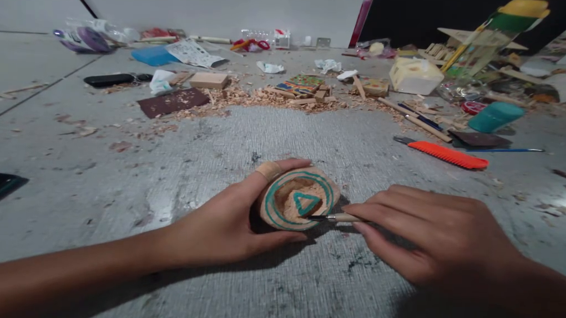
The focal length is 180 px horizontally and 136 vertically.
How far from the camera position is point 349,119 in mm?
359

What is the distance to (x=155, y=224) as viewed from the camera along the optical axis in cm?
21.3

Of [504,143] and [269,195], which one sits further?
[504,143]

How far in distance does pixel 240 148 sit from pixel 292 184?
0.487ft

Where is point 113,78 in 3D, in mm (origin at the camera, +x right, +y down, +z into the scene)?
(-373, -237, 448)

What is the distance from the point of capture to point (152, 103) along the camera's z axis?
0.384 metres

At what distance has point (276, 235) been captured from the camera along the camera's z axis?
0.163 meters

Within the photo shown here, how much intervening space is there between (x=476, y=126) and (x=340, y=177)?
0.351m

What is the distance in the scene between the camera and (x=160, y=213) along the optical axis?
22.4 cm

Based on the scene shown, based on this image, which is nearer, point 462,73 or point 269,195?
point 269,195

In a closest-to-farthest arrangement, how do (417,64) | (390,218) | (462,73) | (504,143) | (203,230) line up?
1. (390,218)
2. (203,230)
3. (504,143)
4. (417,64)
5. (462,73)

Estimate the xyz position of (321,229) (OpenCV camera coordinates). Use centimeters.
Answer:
(4.6, 11.1, 20.3)

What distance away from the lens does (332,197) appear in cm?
19.2

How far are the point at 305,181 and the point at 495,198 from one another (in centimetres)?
29.2

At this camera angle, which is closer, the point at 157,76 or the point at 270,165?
the point at 270,165

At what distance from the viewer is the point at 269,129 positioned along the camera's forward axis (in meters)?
0.335

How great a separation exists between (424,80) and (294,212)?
51.8 centimetres

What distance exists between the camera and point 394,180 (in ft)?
0.826

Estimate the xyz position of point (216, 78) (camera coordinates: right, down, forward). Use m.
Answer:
(-0.148, -0.242, 0.432)

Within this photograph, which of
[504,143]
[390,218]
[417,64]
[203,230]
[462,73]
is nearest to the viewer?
[390,218]

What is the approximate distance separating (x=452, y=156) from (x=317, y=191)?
258 mm

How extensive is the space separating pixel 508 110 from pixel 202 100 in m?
0.614

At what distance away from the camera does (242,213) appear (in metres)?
0.152
